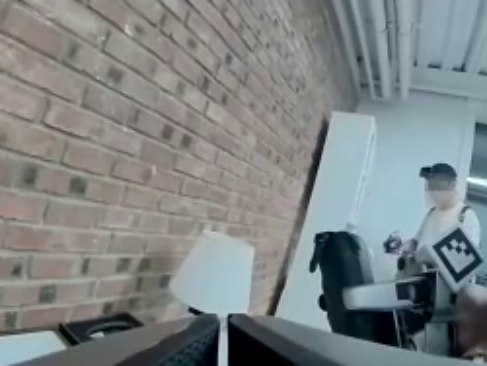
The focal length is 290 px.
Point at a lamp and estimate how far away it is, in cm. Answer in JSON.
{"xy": [211, 281], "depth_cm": 67.8}
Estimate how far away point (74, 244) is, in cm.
57.8
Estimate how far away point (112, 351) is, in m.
0.077
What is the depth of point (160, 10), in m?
0.642
